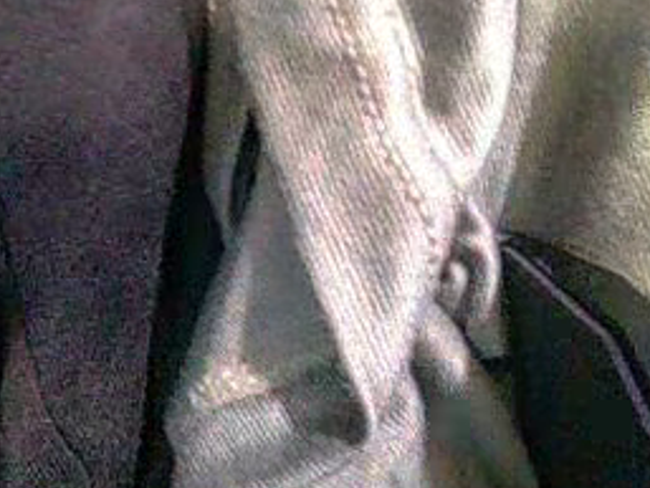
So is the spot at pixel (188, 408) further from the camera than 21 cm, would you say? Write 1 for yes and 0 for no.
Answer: 0
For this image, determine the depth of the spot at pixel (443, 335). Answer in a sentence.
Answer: That's 10.2 cm.
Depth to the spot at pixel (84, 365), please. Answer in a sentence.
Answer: I'd estimate 10.4 cm.
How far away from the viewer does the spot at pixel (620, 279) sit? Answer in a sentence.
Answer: The spot at pixel (620, 279) sits about 10.4 cm away.
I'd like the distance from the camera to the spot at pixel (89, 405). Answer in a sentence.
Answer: It's about 10.3 cm away.
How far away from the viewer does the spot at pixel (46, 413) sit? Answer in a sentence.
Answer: I'd estimate 10.3 cm.
